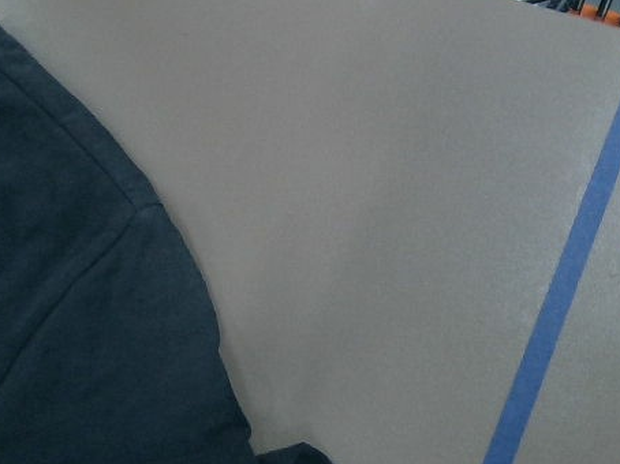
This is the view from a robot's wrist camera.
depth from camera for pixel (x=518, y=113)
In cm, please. 28.7
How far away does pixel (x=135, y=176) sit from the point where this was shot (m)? 0.290
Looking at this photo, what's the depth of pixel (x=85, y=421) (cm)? 25.2
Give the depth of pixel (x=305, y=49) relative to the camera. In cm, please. 31.4
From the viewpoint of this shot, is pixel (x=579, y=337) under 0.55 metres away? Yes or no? yes
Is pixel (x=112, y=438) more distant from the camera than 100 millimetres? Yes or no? yes
